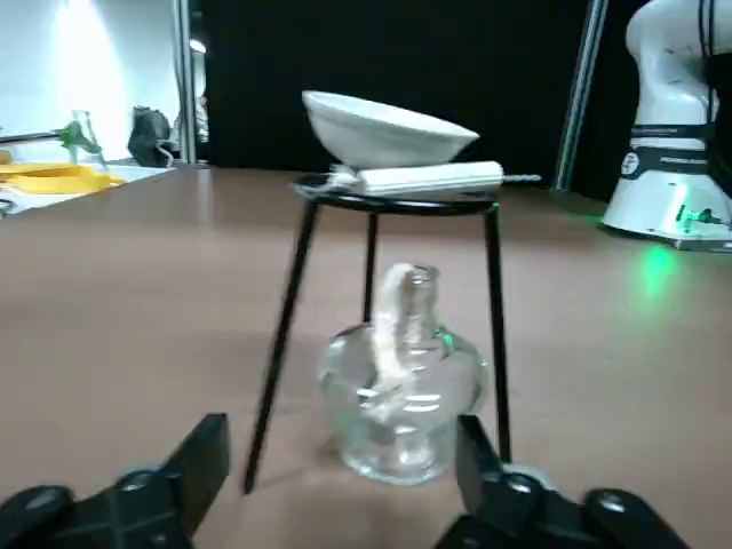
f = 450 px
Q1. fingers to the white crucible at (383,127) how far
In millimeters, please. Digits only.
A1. 104

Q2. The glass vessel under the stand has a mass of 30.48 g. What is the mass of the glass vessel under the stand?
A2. The glass vessel has a mass of 30.48 g.

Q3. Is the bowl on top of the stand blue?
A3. No, it's white.

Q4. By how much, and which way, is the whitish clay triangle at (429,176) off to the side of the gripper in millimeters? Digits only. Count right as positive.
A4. 29

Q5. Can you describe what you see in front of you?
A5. A black metal stand on a brown tabletop holds a white bowl and a white tube with twisted wire, with a clear glass vessel containing a wick below, and a white robot base stands in the background.

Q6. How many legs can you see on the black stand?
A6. Three.

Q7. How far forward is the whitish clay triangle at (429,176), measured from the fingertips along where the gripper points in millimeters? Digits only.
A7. 8

